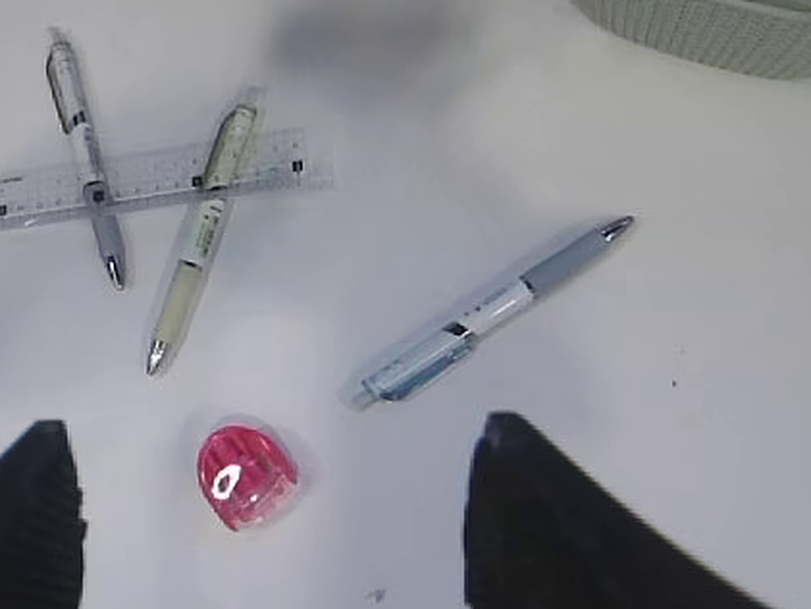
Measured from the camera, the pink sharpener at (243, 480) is 404 mm away.
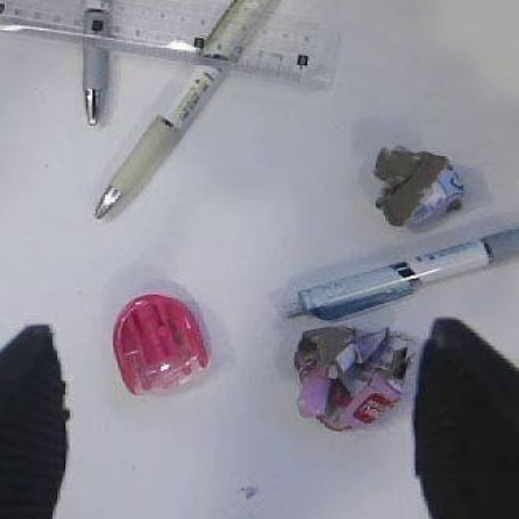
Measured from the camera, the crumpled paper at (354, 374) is 322 mm away.
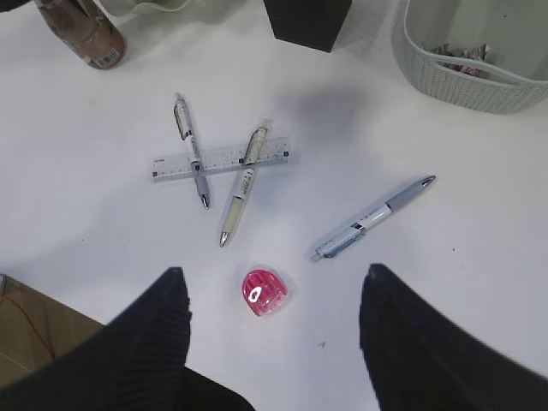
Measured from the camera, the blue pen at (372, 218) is 411 mm away.
